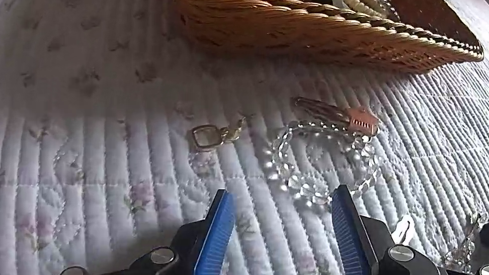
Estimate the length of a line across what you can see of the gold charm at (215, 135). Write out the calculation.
Real size ~ 2.7 cm
Endpoints: (192, 140), (242, 130)
Apparent size = sqrt((242 - 192)**2 + (140 - 130)**2) = 51 px
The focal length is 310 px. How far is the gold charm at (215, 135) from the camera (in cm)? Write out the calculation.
Distance = focal length * real size / apparent size = 310 * 2.7 / 51 = 16.4 cm
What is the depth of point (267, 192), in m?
0.148
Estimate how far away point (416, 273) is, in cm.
6.5
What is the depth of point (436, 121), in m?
0.255
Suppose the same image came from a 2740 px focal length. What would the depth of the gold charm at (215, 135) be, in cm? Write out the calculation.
Distance = focal length * real size / apparent size = 2740 * 2.7 / 51 = 145.1 cm
